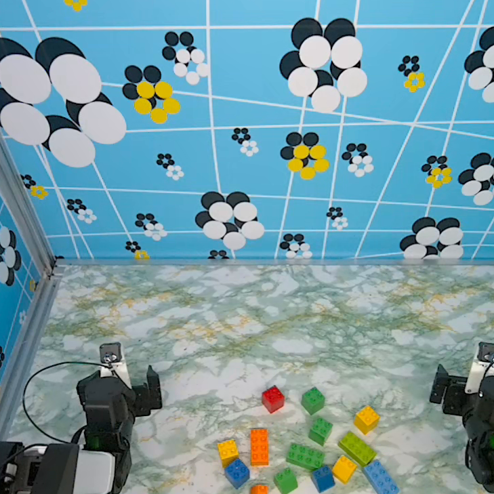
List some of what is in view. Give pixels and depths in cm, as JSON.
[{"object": "small green lego brick", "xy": [286, 480], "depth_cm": 87.2}, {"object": "green long lego brick", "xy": [301, 455], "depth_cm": 90.1}, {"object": "yellow lego brick", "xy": [344, 469], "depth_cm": 88.1}, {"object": "small blue lego brick", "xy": [323, 480], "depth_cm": 87.8}, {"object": "yellow lego brick", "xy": [228, 452], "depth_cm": 88.4}, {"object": "orange long lego brick", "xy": [258, 438], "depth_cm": 92.3}]
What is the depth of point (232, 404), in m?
0.985
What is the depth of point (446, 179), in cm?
109.2
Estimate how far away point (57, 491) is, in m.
0.477
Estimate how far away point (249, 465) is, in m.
0.907
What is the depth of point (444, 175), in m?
1.085
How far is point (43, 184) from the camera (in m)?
1.095
